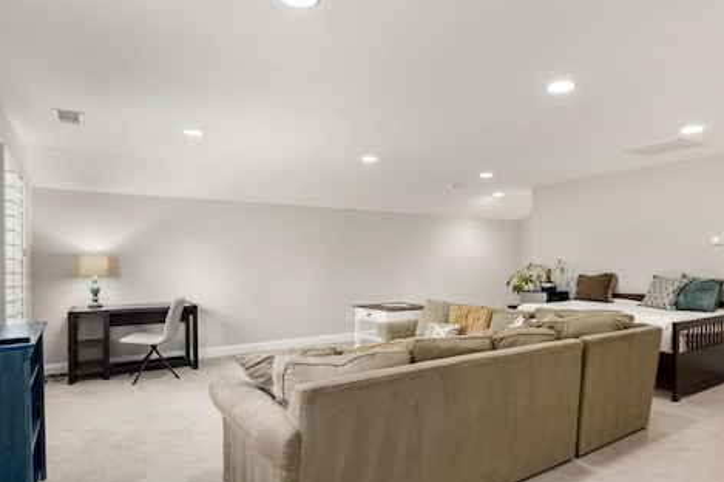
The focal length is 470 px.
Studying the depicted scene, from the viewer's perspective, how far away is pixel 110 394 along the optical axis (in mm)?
4555

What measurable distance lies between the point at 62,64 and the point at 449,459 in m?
3.01

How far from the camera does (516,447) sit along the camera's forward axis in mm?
2495

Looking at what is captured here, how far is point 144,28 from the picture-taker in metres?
2.42

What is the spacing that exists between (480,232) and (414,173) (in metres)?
3.22

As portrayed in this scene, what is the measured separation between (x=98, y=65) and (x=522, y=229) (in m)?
8.01

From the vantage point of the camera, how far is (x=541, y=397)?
102 inches

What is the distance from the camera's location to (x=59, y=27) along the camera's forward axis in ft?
7.97

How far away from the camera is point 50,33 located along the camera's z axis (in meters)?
2.49

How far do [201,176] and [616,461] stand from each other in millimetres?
5019

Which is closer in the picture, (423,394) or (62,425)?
(423,394)

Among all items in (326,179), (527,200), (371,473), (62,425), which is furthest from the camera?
(527,200)

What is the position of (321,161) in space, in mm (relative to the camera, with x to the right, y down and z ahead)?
(-426, -865, 5295)

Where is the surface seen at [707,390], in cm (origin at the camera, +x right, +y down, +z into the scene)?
(329, 142, 422)

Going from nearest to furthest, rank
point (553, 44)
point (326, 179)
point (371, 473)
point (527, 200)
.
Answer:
1. point (371, 473)
2. point (553, 44)
3. point (326, 179)
4. point (527, 200)

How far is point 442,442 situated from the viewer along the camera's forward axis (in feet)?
7.19

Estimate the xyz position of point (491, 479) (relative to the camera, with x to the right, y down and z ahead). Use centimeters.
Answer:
(69, 126, 240)

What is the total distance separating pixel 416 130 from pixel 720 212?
11.8ft

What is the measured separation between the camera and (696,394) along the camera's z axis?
409 cm

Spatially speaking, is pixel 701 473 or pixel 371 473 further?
pixel 701 473

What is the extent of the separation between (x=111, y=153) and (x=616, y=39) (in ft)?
15.3

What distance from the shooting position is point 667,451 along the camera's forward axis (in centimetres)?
289

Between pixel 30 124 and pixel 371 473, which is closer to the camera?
pixel 371 473
